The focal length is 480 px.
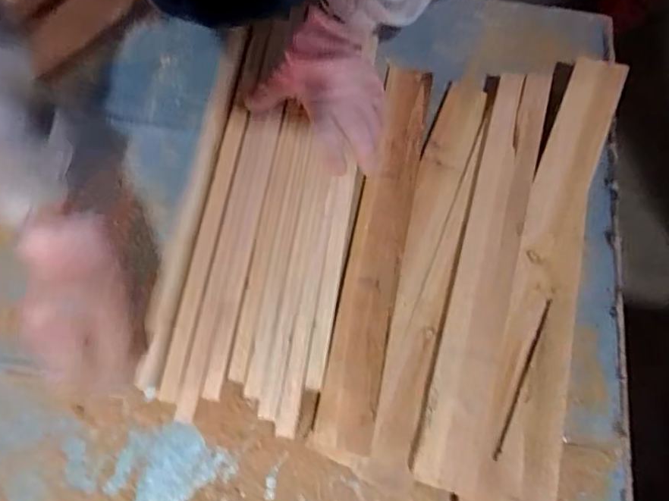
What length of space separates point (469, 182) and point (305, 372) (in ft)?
1.01

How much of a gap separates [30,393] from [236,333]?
0.24m

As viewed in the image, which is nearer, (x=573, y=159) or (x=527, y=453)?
(x=527, y=453)

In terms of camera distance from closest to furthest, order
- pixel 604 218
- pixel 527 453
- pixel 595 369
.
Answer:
pixel 527 453 < pixel 595 369 < pixel 604 218

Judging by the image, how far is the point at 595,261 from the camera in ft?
2.09

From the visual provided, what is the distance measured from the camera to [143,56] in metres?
0.65

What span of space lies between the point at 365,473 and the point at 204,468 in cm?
17.1

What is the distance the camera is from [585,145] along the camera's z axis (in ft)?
1.96

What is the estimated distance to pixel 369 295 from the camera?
544 mm

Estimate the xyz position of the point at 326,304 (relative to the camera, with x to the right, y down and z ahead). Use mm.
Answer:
(-9, 57, 516)

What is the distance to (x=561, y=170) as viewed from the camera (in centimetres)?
59.6

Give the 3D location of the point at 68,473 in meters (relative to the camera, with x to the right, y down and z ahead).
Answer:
(-0.279, 0.234, 0.499)

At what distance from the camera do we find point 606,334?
0.60 m

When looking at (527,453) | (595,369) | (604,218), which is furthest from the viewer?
(604,218)

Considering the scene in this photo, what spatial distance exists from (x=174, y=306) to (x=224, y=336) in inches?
2.38

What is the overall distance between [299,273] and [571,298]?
31.9cm

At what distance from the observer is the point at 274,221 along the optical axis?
54.0 centimetres

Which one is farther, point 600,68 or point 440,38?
point 440,38

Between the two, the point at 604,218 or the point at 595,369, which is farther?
the point at 604,218

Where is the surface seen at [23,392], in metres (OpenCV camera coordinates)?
(-0.339, 0.155, 0.515)

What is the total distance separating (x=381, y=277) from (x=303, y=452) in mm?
208

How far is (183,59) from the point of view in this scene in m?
0.65

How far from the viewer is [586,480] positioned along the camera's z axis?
21.24 inches
